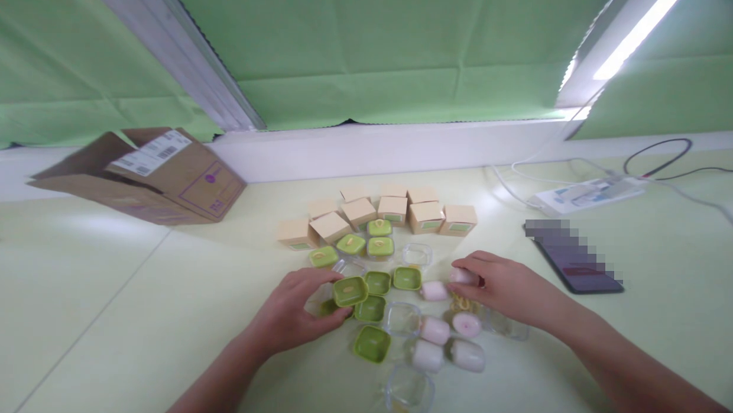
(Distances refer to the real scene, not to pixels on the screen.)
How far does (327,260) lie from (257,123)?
18.59 inches

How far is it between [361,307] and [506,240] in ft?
0.995

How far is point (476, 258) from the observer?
25.3 centimetres

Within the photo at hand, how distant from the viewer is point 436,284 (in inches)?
10.74

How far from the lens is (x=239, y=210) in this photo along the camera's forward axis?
0.477 metres

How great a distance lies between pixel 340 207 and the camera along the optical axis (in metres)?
0.366

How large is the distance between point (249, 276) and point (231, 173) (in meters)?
0.321

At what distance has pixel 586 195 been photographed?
34.5 centimetres

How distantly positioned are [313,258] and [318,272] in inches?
2.61

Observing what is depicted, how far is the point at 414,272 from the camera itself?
12.43 inches

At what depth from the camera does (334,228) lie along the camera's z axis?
333mm

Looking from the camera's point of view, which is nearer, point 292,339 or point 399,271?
point 292,339

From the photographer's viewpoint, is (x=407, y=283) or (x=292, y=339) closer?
(x=292, y=339)

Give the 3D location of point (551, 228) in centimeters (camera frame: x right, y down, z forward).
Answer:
(33.6, 5.4, 32.3)

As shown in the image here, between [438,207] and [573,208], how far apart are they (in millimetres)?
271

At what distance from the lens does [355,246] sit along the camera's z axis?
329mm

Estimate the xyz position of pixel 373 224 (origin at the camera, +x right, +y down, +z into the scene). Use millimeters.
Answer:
(14, 43, 347)

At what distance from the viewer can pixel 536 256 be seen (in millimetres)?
311

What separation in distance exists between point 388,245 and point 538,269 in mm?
258

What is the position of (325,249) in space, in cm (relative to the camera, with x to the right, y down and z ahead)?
(-6.7, 9.3, 31.9)
